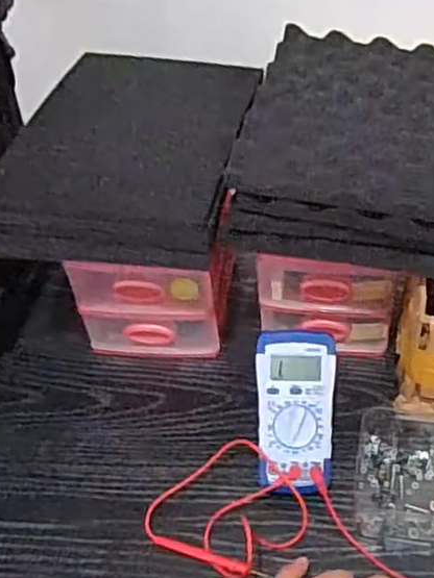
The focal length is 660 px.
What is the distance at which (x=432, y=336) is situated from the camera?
1.762 ft

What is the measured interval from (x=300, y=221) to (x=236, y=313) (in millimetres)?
221

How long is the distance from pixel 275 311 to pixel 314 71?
0.747ft

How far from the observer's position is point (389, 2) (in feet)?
4.385

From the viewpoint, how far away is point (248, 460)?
1.956 feet

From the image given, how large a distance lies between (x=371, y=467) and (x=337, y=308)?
0.527ft

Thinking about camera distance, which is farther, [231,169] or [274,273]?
[274,273]

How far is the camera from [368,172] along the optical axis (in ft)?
1.737

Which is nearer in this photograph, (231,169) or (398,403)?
(231,169)

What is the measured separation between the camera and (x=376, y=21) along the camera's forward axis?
4.466ft

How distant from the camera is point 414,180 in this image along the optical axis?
1.720ft

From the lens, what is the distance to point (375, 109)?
0.601 metres

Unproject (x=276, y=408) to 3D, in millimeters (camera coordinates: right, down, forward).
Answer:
(52, 103, 560)

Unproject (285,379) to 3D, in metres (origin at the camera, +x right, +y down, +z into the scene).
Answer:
(0.060, 0.079, 0.565)

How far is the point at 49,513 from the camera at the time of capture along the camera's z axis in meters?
0.584

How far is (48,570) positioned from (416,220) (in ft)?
1.338

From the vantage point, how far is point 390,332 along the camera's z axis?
0.660 metres

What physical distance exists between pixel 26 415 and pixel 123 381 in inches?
3.70

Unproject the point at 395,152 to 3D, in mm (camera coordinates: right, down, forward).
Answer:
(152, -113, 562)

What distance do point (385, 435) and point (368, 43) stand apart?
1.281ft
